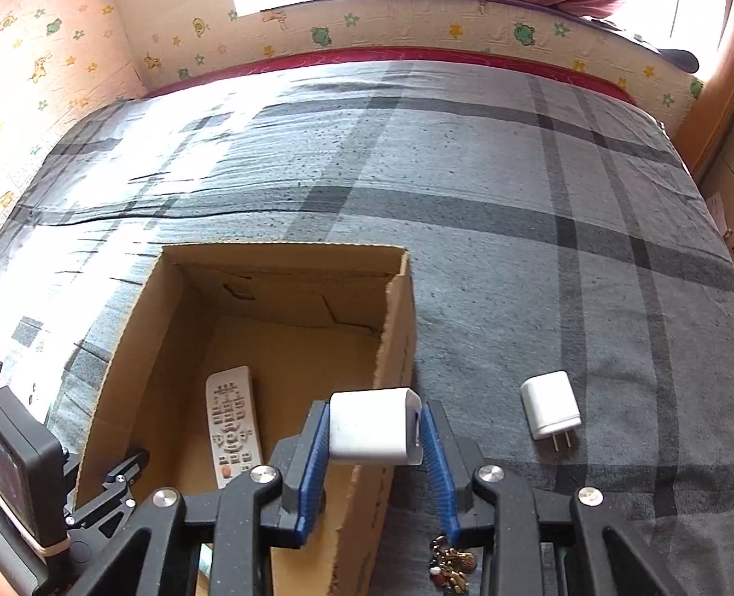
[request] Checking: how far is pixel 389,81 from my camera right now?
[reply] 0.616 m
[request] Pixel 476,405 is how far from pixel 389,81?
[reply] 0.662 m
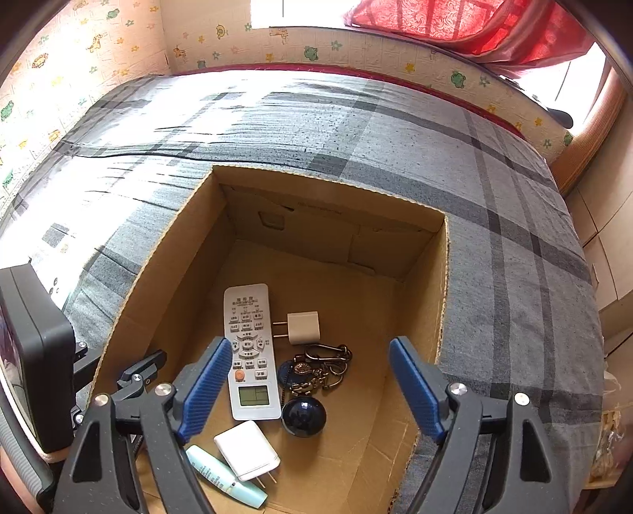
[request] Checking: how far is pixel 393,357 from my camera right now?
[reply] 0.103 m
[request] Pixel 337,153 is how far from pixel 248,363?
[reply] 0.366 m
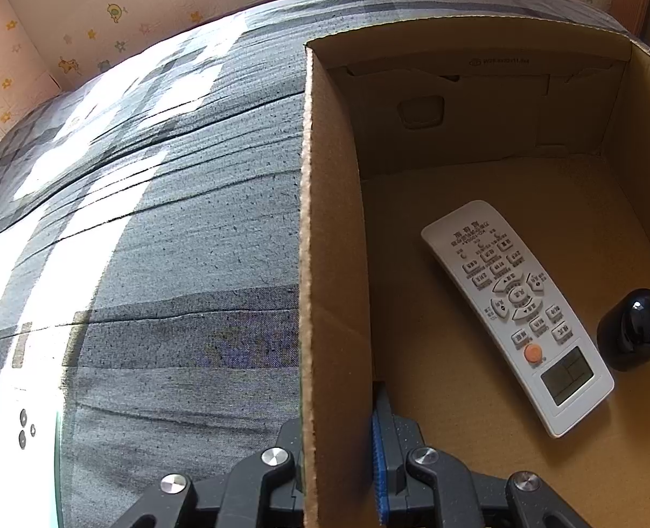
[request] Checking: how far is pixel 547,268 from my camera right now?
[reply] 0.167 m
[request] Pixel 367,317 is how far from pixel 391,437?
[reply] 0.042 m
